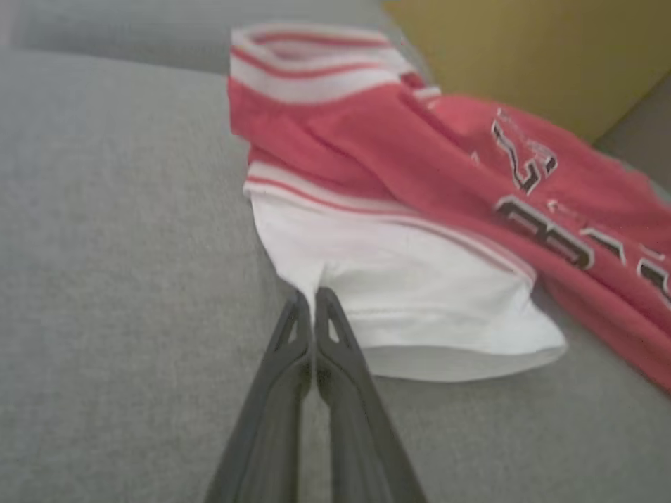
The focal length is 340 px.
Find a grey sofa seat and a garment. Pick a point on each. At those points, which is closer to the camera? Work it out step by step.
Grey sofa seat: pixel (72, 290), depth: about 12.1 cm
Garment: pixel (431, 285), depth: about 15.2 cm
Comparison: 12.1 < 15.2
Closer to the camera: grey sofa seat
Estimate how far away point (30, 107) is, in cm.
17.5
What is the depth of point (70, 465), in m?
0.094
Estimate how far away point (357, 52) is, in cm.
15.8
